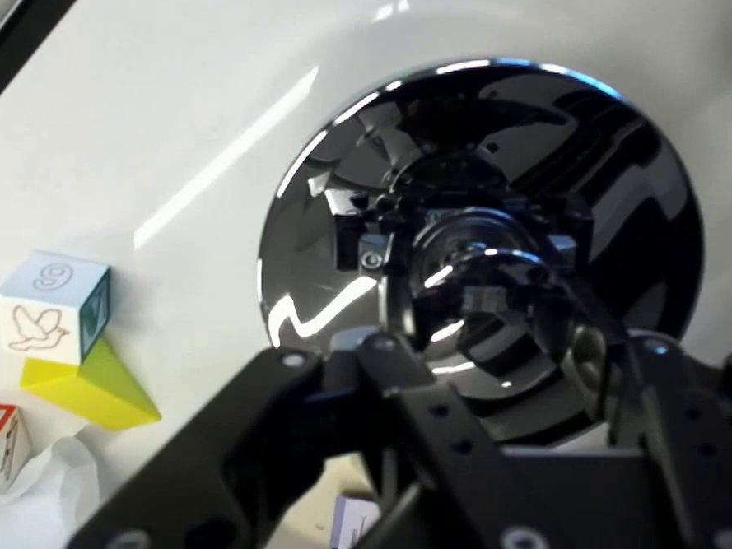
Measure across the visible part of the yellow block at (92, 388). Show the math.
Actual span ≈ 3.6 cm
Edge pixels: (79, 417), (112, 349)
Span in the image = sqrt((112 - 79)^2 + (417 - 349)^2) = 76 px
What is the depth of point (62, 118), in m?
0.213
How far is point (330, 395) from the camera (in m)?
0.117
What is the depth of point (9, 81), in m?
0.209
